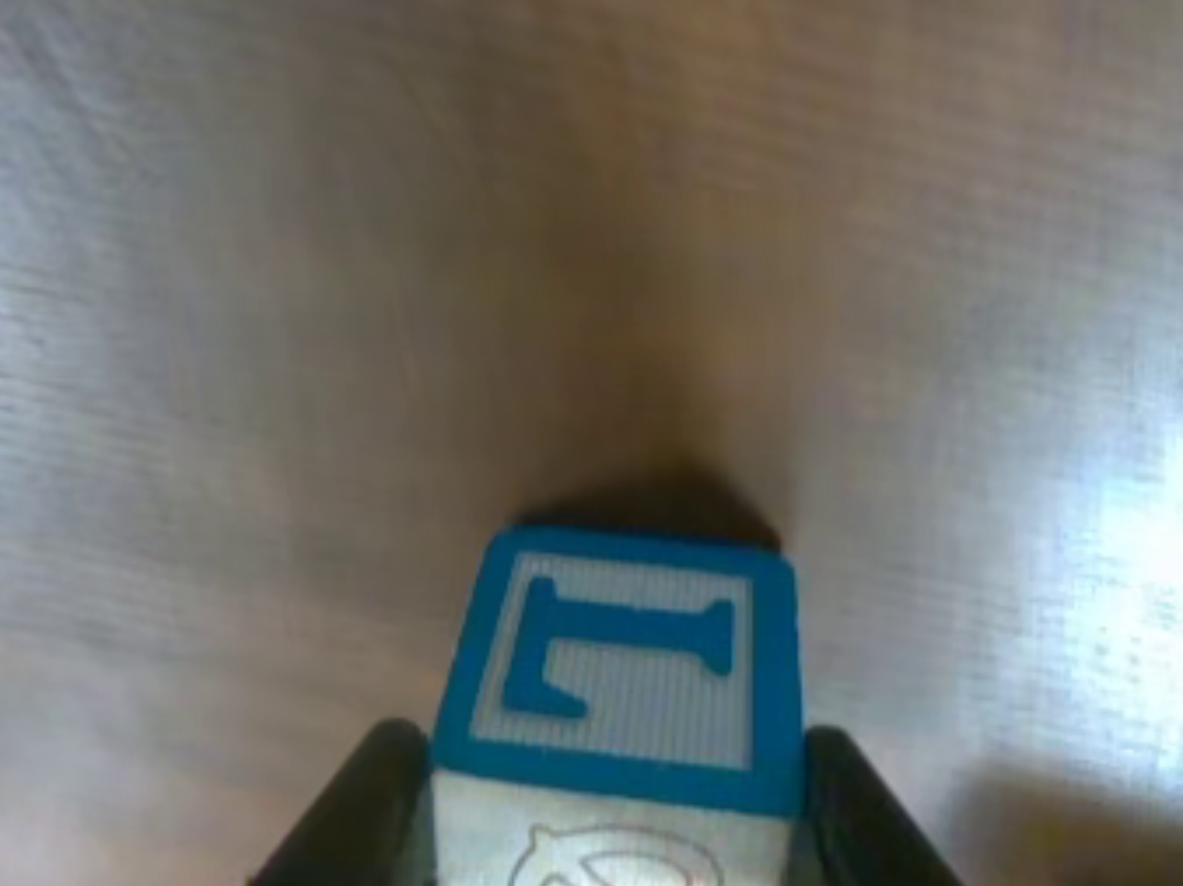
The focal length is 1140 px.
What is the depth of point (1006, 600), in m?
0.111
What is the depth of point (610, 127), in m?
0.090
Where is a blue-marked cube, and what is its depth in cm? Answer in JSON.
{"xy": [628, 681], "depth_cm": 9.1}
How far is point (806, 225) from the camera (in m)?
0.093
